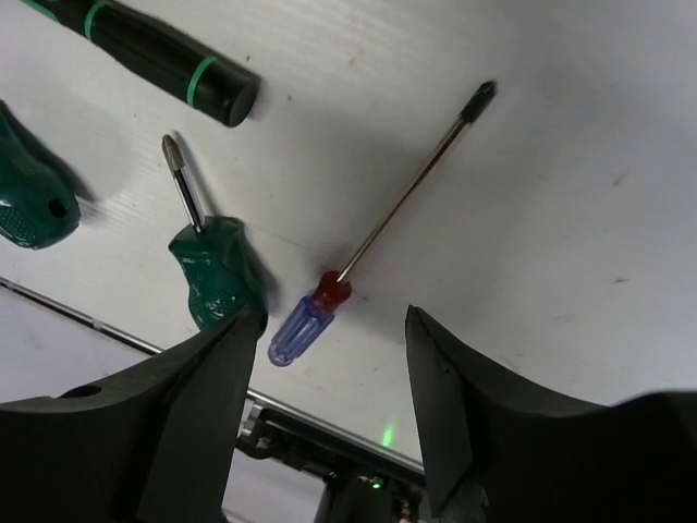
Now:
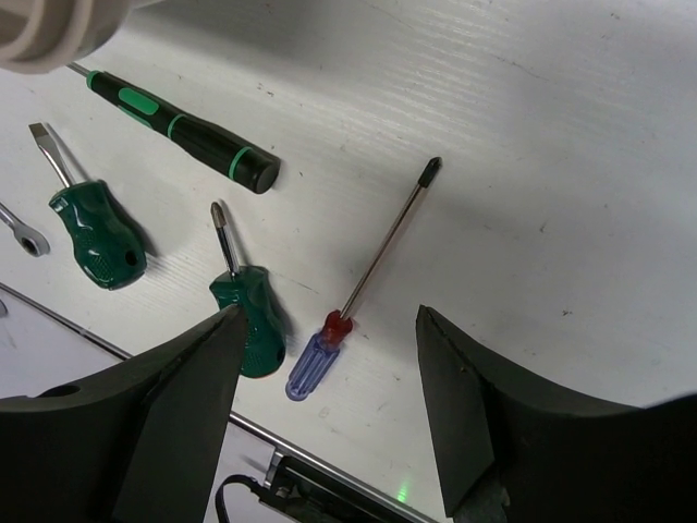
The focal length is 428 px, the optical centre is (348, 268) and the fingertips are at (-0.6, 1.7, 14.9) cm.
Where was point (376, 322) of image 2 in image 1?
[380, 284]
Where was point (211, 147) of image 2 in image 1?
[156, 57]
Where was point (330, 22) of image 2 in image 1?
out of view
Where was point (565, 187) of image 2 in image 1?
[668, 129]
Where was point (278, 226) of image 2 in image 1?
[256, 167]
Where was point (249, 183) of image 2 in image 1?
[219, 113]
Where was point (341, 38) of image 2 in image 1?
out of view
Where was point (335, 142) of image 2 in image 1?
[342, 52]
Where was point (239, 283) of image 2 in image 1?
[207, 243]
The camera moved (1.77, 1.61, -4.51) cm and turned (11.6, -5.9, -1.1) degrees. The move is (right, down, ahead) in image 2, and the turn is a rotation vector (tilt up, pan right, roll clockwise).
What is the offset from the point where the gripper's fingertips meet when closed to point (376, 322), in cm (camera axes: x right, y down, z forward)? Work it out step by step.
Same point in image 1: (380, 284)
Lens distortion: small
Corrected for the turn = (380, 284) rotated by (-11.6, 5.9, 1.1) degrees = (425, 375)
Parallax in y = 375 - 322 = 53 px
Pixels from centre = 375 - 268 = 107 px
Depth = (focal length × move down - pixels from centre × move ahead) / parallax = (428 × 1.61 - 107 × (-4.51)) / 53 = (689.08 - (-482.57)) / 53 = 1171.65 / 53 = 22.1 cm
Right of the camera = (x - centre x) × depth / focal length = (376 - 348) × 22.1 / 428 = 1.4 cm
Down from the camera = (y - centre y) × depth / focal length = (322 - 268) × 22.1 / 428 = 2.8 cm
Offset = (right, down, depth) - fingertips = (1.4, 2.8, 22.1) - (-0.6, 1.7, 14.9) = (2.0, 1.1, 7.2) cm
Between the fingers? no
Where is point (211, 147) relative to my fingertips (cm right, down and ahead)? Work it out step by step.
Same point in image 1: (156, 57)
Lens distortion: small, but the parallax is too slight for a reliable depth
Depth by eye ≈ 18.2 cm
Right of the camera = (x - centre x) × depth / focal length = (211 - 348) × 18.2 / 428 = -5.8 cm
Down from the camera = (y - centre y) × depth / focal length = (147 - 268) × 18.2 / 428 = -5.1 cm
Offset = (right, down, depth) - fingertips = (-5.8, -5.1, 18.2) - (-0.6, 1.7, 14.9) = (-5.2, -6.8, 3.3) cm
Between the fingers? no
